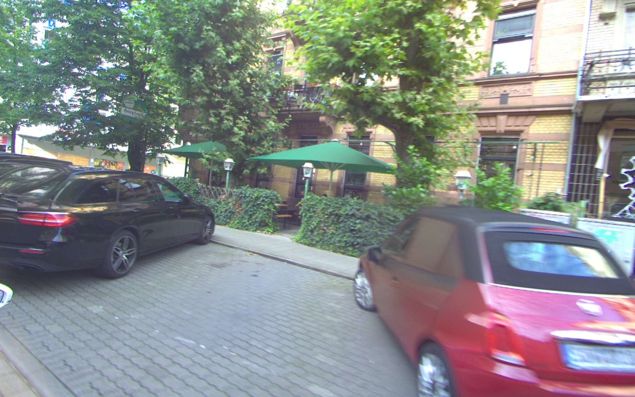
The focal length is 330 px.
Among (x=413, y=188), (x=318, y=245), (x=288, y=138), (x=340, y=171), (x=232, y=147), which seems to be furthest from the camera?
(x=288, y=138)

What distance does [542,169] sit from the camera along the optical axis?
9306mm

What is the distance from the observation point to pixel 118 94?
1156 centimetres

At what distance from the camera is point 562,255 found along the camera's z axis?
281 centimetres

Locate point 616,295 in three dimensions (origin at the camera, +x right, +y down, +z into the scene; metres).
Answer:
(1.88, 0.54, 2.07)

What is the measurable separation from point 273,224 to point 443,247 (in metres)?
7.61

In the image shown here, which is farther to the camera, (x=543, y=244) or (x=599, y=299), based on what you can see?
(x=543, y=244)

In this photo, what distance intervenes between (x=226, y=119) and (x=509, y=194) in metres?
8.36

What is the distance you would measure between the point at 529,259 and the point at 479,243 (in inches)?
13.6

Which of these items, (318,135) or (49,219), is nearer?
(49,219)

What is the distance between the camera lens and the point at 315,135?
542 inches

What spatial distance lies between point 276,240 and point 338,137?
230 inches

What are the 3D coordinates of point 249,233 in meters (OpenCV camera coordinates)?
(-2.00, 0.72, 9.40)

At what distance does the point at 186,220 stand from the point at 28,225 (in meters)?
2.81

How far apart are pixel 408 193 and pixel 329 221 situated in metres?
2.24

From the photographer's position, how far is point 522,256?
2209mm

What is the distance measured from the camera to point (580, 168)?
870 centimetres

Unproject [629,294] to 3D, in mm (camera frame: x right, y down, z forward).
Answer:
(1990, 539, 2090)

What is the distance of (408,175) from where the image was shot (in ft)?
23.6

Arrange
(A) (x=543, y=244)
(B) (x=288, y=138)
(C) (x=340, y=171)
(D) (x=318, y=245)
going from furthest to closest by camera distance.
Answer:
(B) (x=288, y=138) → (C) (x=340, y=171) → (D) (x=318, y=245) → (A) (x=543, y=244)

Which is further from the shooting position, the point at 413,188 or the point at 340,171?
the point at 340,171

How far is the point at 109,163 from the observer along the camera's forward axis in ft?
116

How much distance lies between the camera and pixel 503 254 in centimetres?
216
